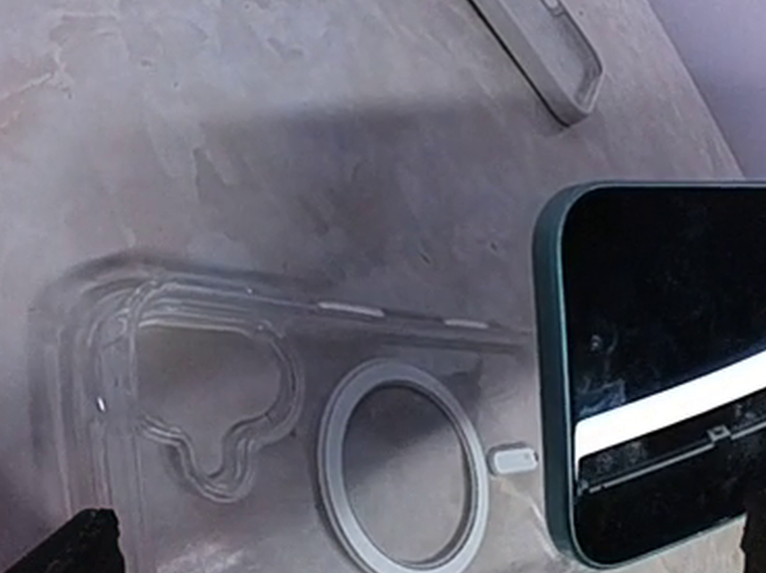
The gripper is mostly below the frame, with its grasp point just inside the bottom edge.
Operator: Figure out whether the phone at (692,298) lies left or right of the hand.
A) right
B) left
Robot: A) right
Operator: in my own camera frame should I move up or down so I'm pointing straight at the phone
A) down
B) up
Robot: B) up
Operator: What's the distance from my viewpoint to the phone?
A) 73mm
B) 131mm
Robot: B) 131mm
